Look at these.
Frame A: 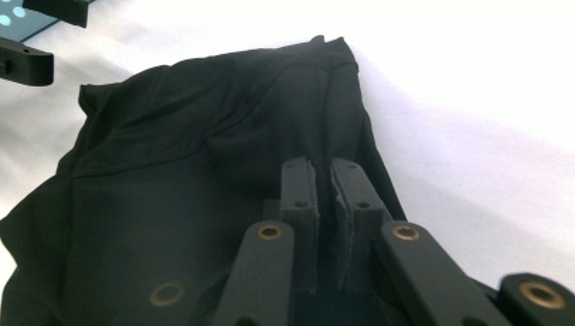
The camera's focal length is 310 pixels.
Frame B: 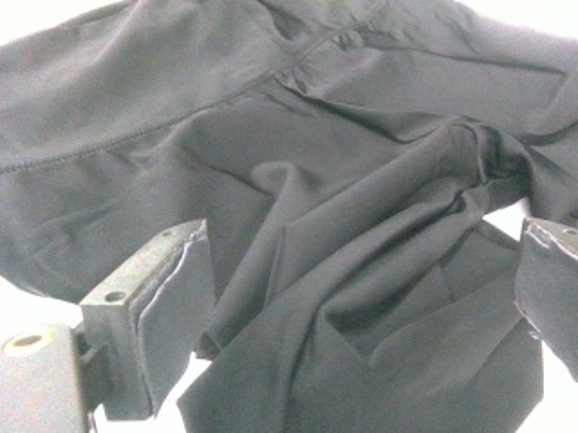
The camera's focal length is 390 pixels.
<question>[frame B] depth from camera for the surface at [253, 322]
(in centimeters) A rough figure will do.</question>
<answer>14 centimetres</answer>
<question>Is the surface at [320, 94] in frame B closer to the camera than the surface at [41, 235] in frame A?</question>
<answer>no</answer>
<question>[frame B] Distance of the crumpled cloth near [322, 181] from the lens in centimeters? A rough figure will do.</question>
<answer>20 centimetres</answer>
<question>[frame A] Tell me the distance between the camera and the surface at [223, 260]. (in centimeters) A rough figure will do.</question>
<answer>14 centimetres</answer>
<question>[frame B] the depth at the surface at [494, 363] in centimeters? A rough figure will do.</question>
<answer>14 centimetres</answer>
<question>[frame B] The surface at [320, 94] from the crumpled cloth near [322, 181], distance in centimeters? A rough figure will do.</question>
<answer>7 centimetres</answer>
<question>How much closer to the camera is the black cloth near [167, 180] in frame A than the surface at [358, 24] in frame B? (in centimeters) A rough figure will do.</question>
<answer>10 centimetres</answer>
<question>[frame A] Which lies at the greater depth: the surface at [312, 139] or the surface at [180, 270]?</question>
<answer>the surface at [312, 139]</answer>
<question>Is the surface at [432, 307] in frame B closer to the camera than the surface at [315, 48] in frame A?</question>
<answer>yes</answer>
